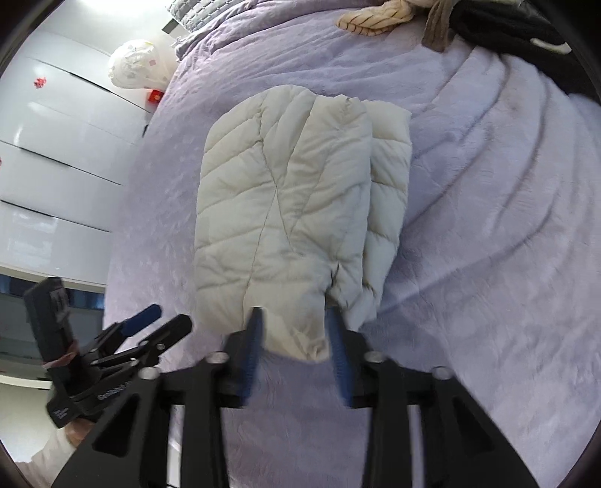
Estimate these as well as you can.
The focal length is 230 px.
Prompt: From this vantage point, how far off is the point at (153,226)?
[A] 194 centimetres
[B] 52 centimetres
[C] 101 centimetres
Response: B

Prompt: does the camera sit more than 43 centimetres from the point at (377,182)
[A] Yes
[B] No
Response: B

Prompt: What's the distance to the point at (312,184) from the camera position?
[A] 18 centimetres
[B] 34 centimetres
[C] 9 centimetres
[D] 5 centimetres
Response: A

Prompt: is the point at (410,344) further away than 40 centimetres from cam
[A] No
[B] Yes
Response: A

